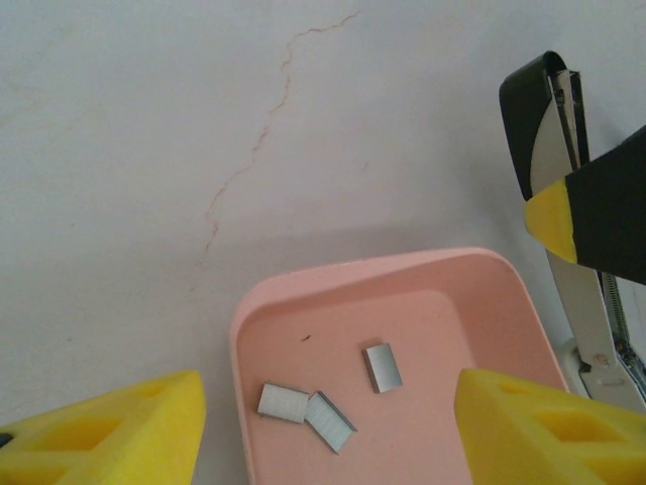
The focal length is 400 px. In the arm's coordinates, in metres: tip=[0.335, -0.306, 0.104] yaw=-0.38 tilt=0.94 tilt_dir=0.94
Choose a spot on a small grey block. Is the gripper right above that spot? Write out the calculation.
Small grey block: pixel (284, 403)
Where the gripper would land: (268, 407)
Gap right in the picture ≈ 0.006 m
Gap up in the picture ≈ 0.001 m
Picture right, in the arm's axes = (cos(yaw), sin(yaw)) = (cos(-0.38), sin(-0.38)) = (0.929, -0.371)
Picture up, in the arm's axes = (-sin(yaw), cos(yaw)) = (0.371, 0.929)
Move = gap right × picture right + gap up × picture up = 0.006 × (0.929, -0.371) + 0.001 × (0.371, 0.929) = (0.006, -0.001) m
Goal = tip + move = (0.335, -0.306) + (0.006, -0.001) = (0.341, -0.307) m
Length of the move = √(0.006² + (-0.001)²) = 0.006 m
Lined up (within 0.02 m)? 0.006 < 0.02, so yes
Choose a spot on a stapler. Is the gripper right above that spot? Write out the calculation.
Stapler: pixel (541, 96)
Where the gripper would land: (268, 407)
Gap right in the picture ≈ 0.103 m
Gap up in the picture ≈ 0.127 m
Picture right, in the arm's axes = (cos(yaw), sin(yaw)) = (cos(-0.38), sin(-0.38)) = (0.929, -0.371)
Picture up, in the arm's axes = (-sin(yaw), cos(yaw)) = (0.371, 0.929)
Move = gap right × picture right + gap up × picture up = 0.103 × (0.929, -0.371) + 0.127 × (0.371, 0.929) = (0.143, 0.080) m
Goal = tip + move = (0.335, -0.306) + (0.143, 0.080) = (0.478, -0.226) m
Length of the move = √(0.143² + 0.080²) = 0.164 m
Lined up (within 0.02 m)? 0.164 ≥ 0.02, so no
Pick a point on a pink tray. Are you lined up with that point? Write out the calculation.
Pink tray: pixel (451, 310)
Where the gripper would land: (268, 407)
Gap right in the picture ≈ 0.095 m
Gap up in the picture ≈ 0.048 m
Picture right, in the arm's axes = (cos(yaw), sin(yaw)) = (cos(-0.38), sin(-0.38)) = (0.929, -0.371)
Picture up, in the arm's axes = (-sin(yaw), cos(yaw)) = (0.371, 0.929)
Move = gap right × picture right + gap up × picture up = 0.095 × (0.929, -0.371) + 0.048 × (0.371, 0.929) = (0.106, 0.009) m
Goal = tip + move = (0.335, -0.306) + (0.106, 0.009) = (0.441, -0.297) m
Length of the move = √(0.106² + 0.009²) = 0.106 m
Lined up (within 0.02 m)? 0.106 ≥ 0.02, so no
